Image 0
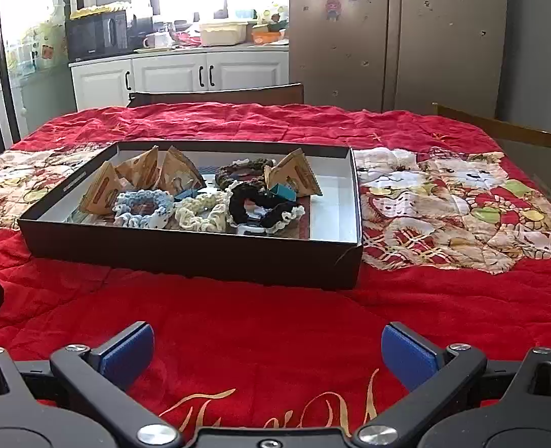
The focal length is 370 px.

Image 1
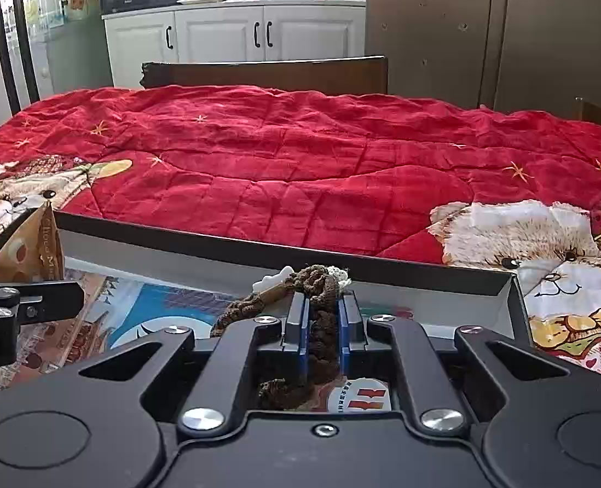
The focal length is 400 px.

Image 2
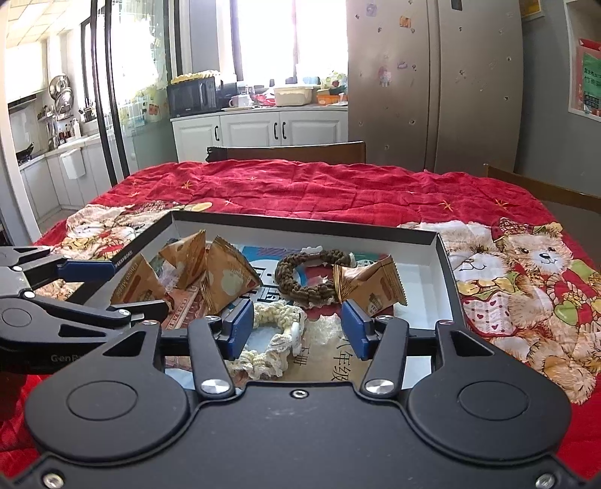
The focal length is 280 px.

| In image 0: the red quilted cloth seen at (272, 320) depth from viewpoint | 26 cm |
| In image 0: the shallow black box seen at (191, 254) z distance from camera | 29 cm |
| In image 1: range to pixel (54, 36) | 158 cm |
